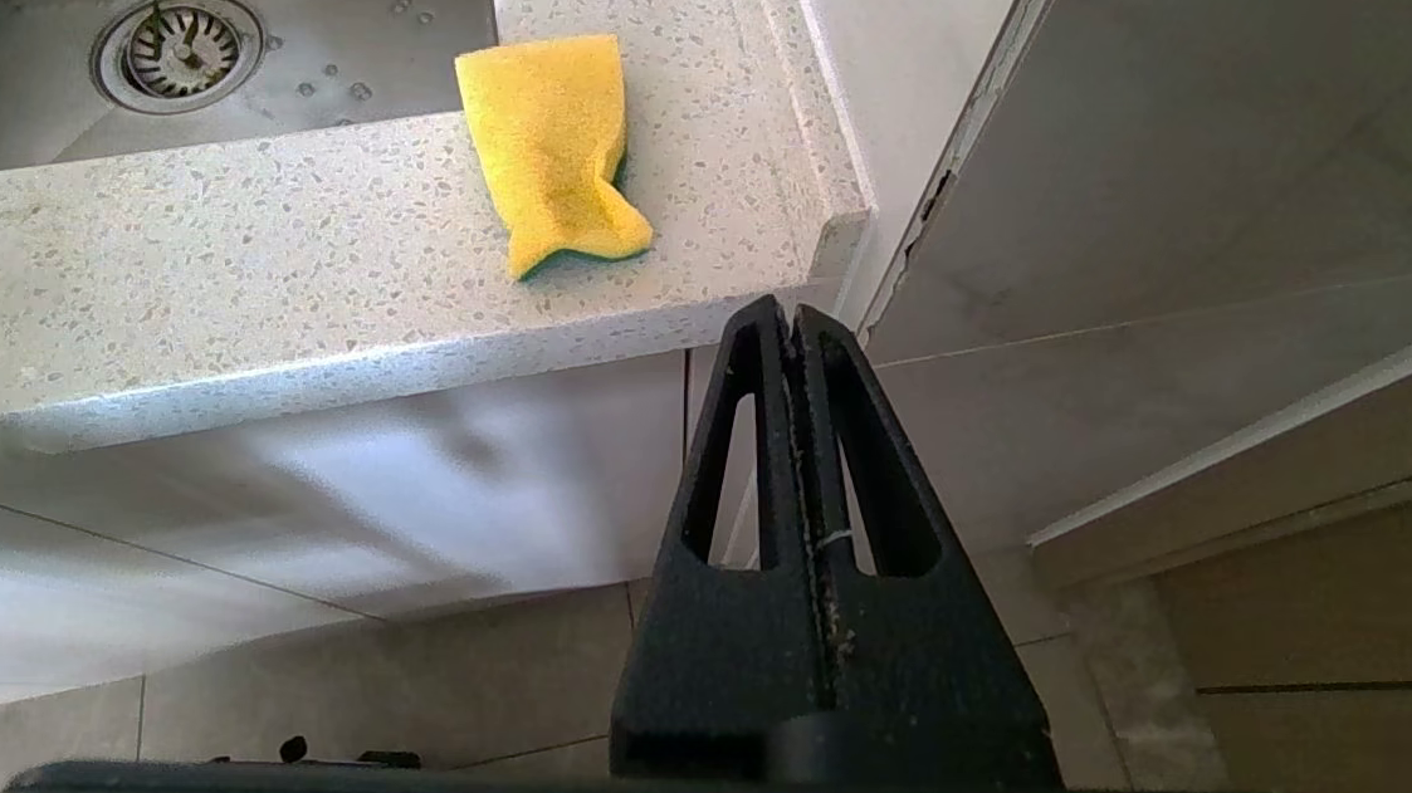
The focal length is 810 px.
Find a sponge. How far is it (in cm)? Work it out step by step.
Location: (558, 153)
Edges: (482, 168), (626, 141)
Span in pixels = √((626 − 482)² + (168 − 141)²) = 147 px
Real span ≈ 5.0 cm
Distance = focal length × real span / span in pixels = 810 × 5.0 / 147 = 27.6 cm
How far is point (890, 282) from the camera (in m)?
0.27
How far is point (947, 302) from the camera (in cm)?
29.2
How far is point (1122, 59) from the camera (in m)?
0.18
